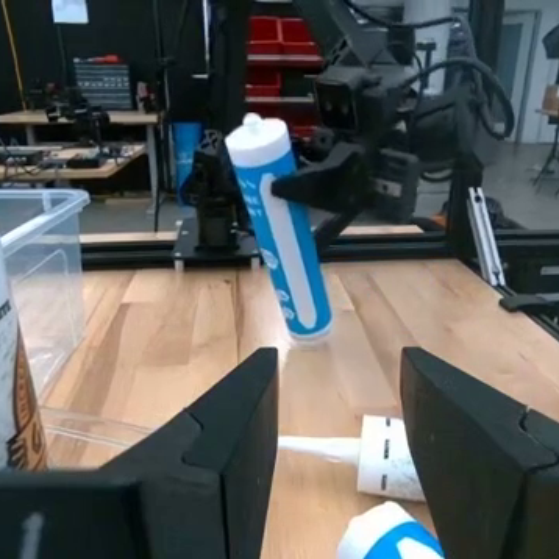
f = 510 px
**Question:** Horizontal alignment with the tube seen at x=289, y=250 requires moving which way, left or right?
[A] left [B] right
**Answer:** A

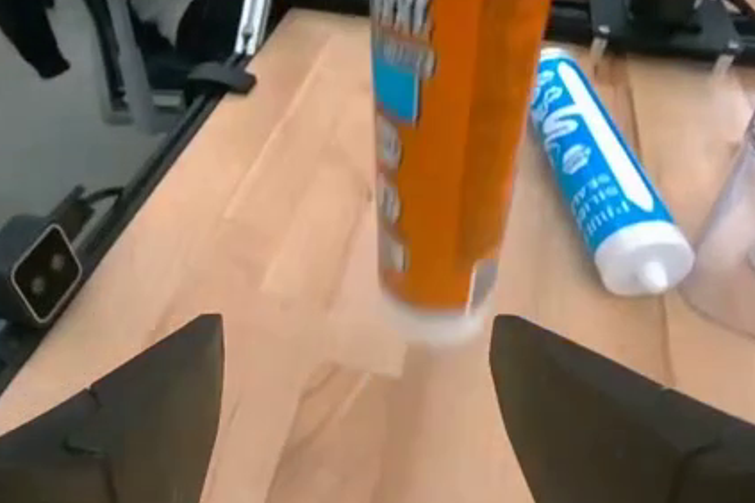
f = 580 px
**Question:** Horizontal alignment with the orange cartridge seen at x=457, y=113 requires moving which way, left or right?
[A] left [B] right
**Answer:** B

